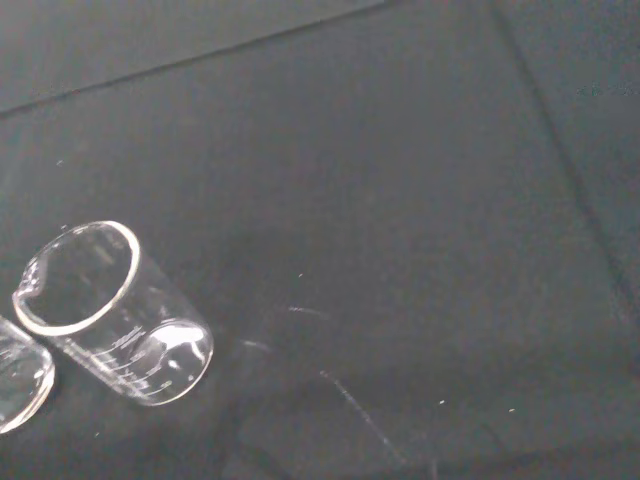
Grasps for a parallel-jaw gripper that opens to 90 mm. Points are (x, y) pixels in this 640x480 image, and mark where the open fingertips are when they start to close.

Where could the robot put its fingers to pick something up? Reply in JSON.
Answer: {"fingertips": [[40, 365], [169, 246]]}

